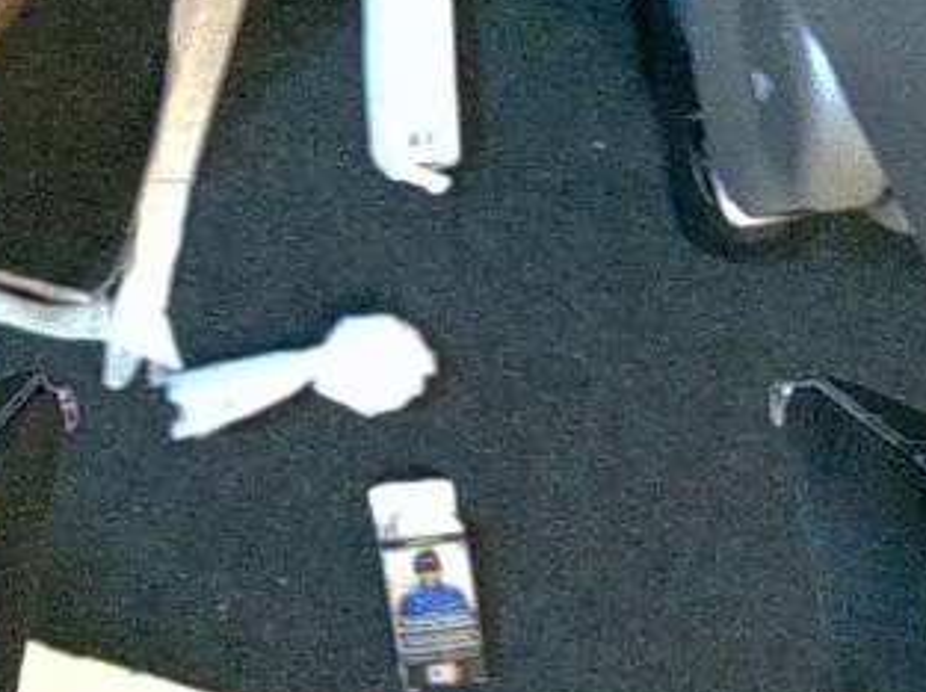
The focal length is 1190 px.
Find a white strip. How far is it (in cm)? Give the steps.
Location: (403, 4)
Opposite edges: (361, 9), (453, 4)
Size in the image = sqrt((453 - 361)^2 + (9 - 4)^2) = 92 px
Real size: about 4.4 cm
Distance = focal length * real size / size in the image = 1190 * 4.4 / 92 = 56.9 cm
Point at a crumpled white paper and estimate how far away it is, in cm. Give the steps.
Location: (303, 374)
Opposite edges: (167, 390), (437, 357)
Size in the image = sqrt((437 - 167)^2 + (390 - 357)^2) = 272 px
Real size: about 14.6 cm
Distance = focal length * real size / size in the image = 1190 * 14.6 / 272 = 63.9 cm
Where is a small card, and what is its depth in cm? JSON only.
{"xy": [427, 622], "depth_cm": 65.2}
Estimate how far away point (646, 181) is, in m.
0.612
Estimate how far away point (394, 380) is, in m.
0.614
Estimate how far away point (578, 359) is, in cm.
63.5
